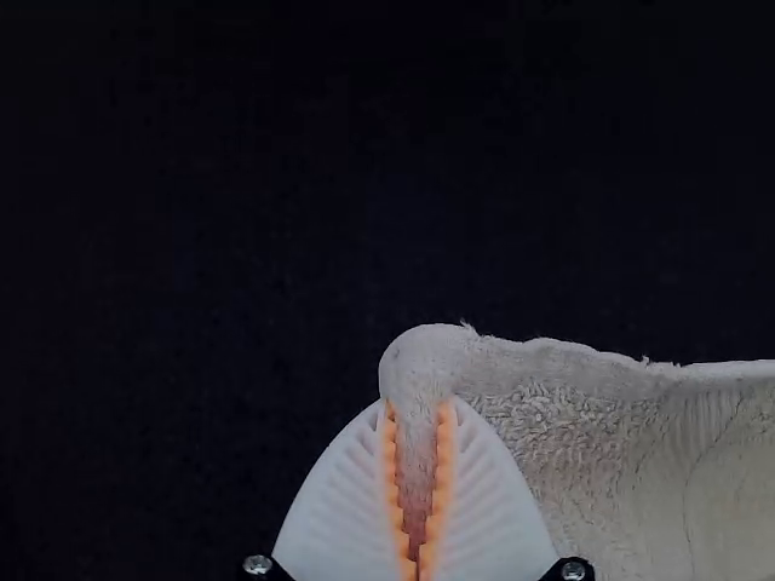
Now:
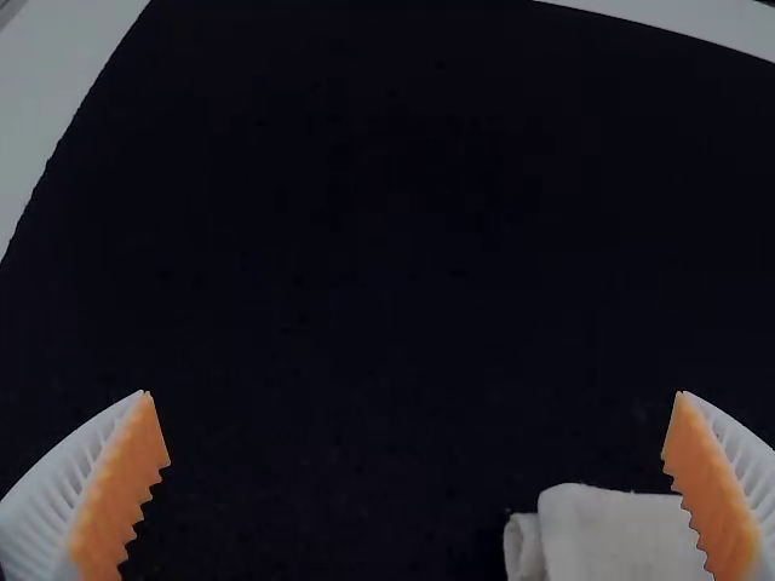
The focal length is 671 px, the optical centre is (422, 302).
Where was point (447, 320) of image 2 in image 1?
[259, 326]
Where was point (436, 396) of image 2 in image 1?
[242, 461]
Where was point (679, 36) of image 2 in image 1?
out of view
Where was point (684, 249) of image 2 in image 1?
[651, 160]
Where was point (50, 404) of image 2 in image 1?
out of view
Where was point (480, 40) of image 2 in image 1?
out of view
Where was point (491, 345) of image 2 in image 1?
[327, 365]
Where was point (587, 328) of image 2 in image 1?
[490, 315]
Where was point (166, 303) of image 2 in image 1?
out of view
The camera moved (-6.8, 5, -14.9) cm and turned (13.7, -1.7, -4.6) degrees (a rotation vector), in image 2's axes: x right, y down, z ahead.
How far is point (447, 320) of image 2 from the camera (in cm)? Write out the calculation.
In image 1: (259, 326)
Lens distortion: small
With the camera's turn undone = (259, 326) rotated by (-13.7, 1.7, 4.6) degrees = (267, 477)
Shift in x = 267 − 447 = -180 px
Pixels from centre = 267 − 422 = -155 px
Depth = (focal length × move right − pixels from centre × move ahead) / shift = (671 × (-6.8) − (-155) × (-14.9)) / (-180) = (-4562.8 − 2309.5) / (-180) = -6872.3 / (-180) = 38.2 cm
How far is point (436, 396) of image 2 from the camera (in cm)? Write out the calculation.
In image 1: (242, 461)
Lens distortion: too large to triangulate
Estimated depth ≈ 34.7 cm
